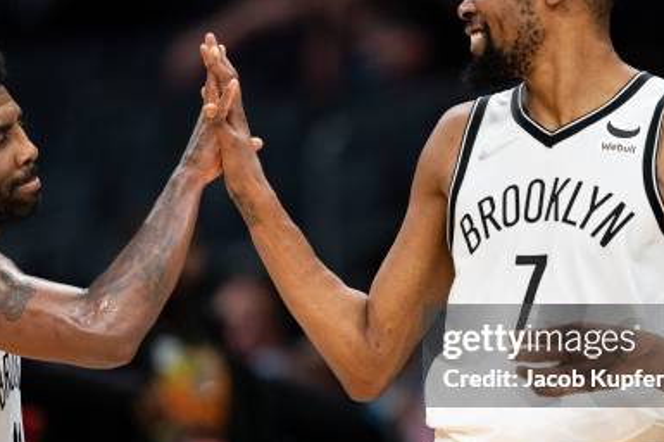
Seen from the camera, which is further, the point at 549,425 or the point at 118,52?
the point at 118,52

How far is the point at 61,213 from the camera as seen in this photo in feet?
67.7

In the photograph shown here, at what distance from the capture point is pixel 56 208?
20686mm

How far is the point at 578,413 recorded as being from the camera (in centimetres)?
881

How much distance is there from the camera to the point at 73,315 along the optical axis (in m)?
9.33

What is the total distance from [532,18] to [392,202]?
8.78 meters

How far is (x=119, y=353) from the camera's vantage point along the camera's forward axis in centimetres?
934

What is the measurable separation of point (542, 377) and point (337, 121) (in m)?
10.1

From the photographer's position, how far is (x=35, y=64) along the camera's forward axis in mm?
21924

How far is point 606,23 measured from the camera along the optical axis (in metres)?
9.73

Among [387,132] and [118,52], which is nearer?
[387,132]

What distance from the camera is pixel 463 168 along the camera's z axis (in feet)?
31.4

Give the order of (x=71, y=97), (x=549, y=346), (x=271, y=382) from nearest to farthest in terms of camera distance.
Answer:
(x=549, y=346) < (x=271, y=382) < (x=71, y=97)

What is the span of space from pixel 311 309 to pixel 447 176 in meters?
0.55

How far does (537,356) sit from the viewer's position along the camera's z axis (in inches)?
342

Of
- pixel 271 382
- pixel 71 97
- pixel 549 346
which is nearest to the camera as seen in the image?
pixel 549 346

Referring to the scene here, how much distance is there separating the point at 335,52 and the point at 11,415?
10667mm

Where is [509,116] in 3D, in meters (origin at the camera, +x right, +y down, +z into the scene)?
(0.46, -0.27, 9.67)

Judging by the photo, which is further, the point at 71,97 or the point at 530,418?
the point at 71,97

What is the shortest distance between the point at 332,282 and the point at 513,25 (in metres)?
0.90

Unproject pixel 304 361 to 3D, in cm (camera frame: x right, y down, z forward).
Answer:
(-13, 67, 1781)

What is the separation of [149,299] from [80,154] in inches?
451

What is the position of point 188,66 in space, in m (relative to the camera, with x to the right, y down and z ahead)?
(-0.80, -0.87, 20.80)
